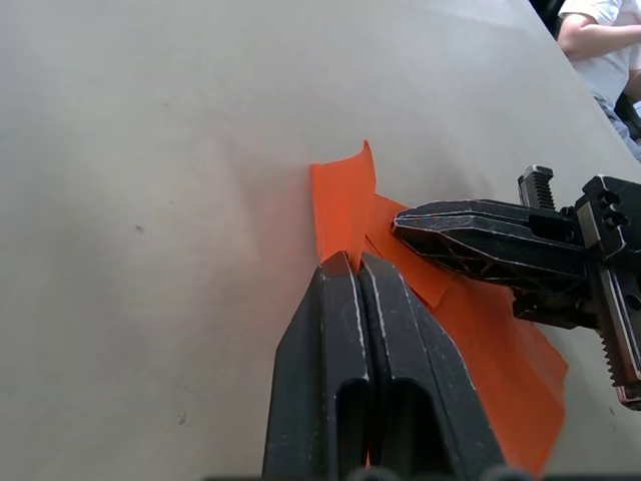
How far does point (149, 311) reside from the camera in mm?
111

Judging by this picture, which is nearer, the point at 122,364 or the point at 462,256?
the point at 122,364

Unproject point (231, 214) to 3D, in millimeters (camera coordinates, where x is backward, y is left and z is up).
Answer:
(-141, 32, 9)

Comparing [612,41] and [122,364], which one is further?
[612,41]

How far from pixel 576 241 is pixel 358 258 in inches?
4.65

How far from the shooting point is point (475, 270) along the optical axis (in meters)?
0.15

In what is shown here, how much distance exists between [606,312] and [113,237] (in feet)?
0.55

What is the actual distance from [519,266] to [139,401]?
5.24 inches

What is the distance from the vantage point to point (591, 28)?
924 mm

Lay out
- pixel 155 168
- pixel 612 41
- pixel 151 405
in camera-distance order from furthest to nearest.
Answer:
pixel 612 41 → pixel 155 168 → pixel 151 405

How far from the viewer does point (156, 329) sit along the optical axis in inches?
4.30

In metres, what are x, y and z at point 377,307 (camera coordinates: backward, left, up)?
(-0.069, -0.010, -0.012)

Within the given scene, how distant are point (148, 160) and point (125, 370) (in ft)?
0.23

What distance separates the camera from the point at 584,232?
0.508ft

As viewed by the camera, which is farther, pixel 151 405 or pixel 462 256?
pixel 462 256

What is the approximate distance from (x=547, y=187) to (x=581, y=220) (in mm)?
48

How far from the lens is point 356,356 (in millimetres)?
61

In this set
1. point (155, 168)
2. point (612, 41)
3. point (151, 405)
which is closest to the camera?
point (151, 405)

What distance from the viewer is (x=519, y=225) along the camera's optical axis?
0.502ft

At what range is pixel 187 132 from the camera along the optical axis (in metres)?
0.15

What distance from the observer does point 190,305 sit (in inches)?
4.61

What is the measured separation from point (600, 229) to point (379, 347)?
5.19 inches

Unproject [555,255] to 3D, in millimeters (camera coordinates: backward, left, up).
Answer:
(-152, -91, -6)
